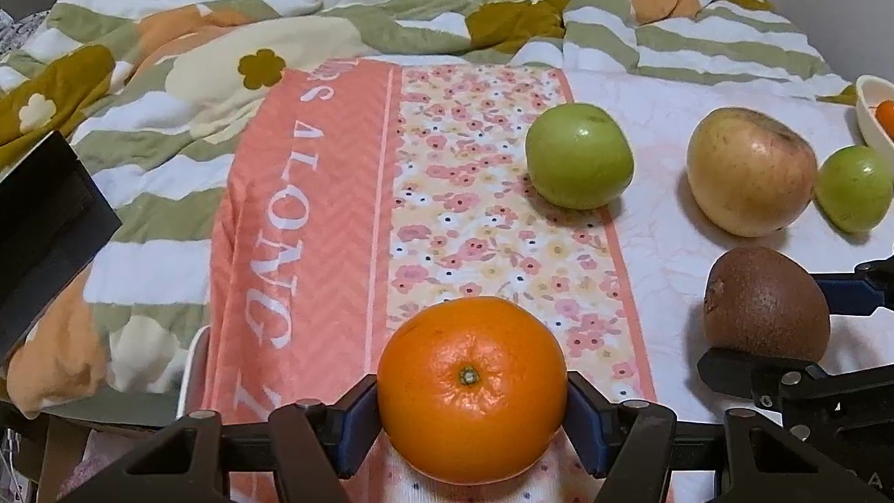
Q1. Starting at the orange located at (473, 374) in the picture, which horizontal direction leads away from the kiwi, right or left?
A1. left

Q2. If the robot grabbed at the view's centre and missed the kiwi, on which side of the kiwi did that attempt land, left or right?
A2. left

